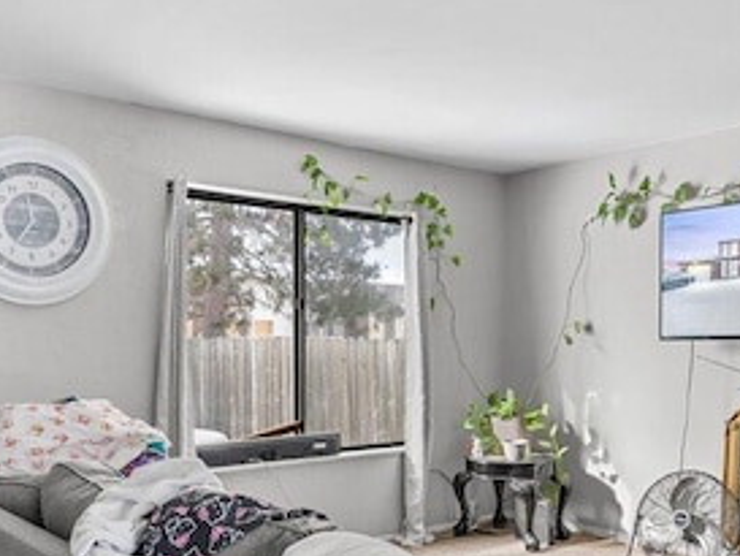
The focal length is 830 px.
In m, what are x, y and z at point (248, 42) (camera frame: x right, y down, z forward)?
(-0.45, -0.86, 3.19)

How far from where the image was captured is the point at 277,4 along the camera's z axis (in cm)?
288

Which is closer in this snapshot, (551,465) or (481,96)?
(481,96)

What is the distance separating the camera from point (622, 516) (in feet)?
15.5

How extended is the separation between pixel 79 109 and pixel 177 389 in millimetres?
1320

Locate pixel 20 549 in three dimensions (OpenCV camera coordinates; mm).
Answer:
(-713, 555, 1640)

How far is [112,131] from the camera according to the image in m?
3.88

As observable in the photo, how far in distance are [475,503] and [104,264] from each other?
2.78 metres

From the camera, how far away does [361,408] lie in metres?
4.78

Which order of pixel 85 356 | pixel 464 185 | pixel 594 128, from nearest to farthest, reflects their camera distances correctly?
pixel 85 356 < pixel 594 128 < pixel 464 185

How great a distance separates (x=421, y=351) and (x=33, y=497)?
10.1 ft

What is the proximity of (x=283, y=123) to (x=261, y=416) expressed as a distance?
1510 mm

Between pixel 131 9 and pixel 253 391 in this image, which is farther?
pixel 253 391

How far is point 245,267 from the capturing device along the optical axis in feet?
14.4

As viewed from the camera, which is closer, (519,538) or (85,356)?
(85,356)

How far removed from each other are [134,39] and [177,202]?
96 cm

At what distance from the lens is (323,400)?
4622 millimetres

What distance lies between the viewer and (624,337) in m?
4.80

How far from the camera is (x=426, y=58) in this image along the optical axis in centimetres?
339

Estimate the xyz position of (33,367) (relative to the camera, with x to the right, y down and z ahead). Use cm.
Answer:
(-145, 40, 355)

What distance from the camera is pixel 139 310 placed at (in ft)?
12.7

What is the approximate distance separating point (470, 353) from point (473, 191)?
1.04 metres

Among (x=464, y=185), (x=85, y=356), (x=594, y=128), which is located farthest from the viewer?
(x=464, y=185)
